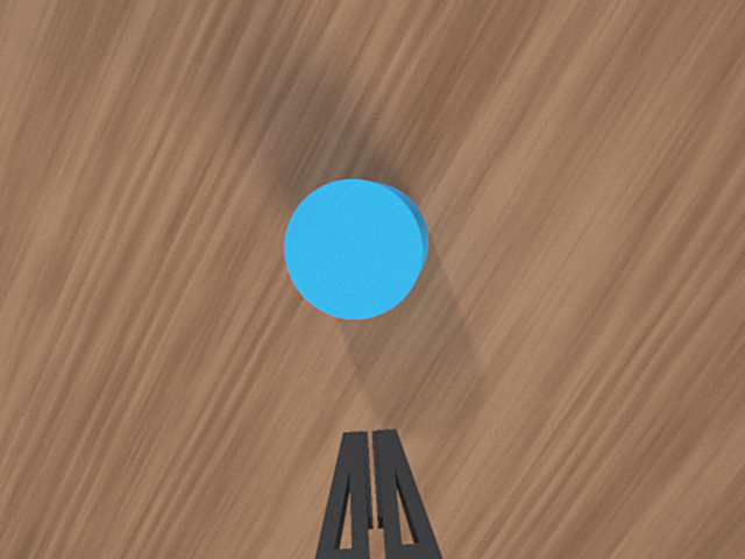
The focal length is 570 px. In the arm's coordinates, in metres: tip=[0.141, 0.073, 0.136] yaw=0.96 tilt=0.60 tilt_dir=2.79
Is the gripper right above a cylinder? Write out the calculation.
Cylinder: at (355, 248)
Where the gripper would land if lowered vertically: (404, 343)
Offset right in the image ≈ -0.009 m
Offset up in the image ≈ 0.039 m
Image right, in the arm's axes = (cos(yaw), sin(yaw)) = (cos(0.96), sin(0.96)) = (0.574, 0.819)
Image up, in the arm's axes = (-sin(yaw), cos(yaw)) = (-0.819, 0.574)
Move = offset right * image right + offset up * image up = -0.009 * (0.574, 0.819) + 0.039 * (-0.819, 0.574) = (-0.037, 0.015) m
Target = tip + move = (0.141, 0.073) + (-0.037, 0.015) = (0.104, 0.088) m
Length of the move = sqrt((-0.037)^2 + 0.015^2) = 0.040 m
Lined up (within 0.02 m)? 0.040 >= 0.02, so no
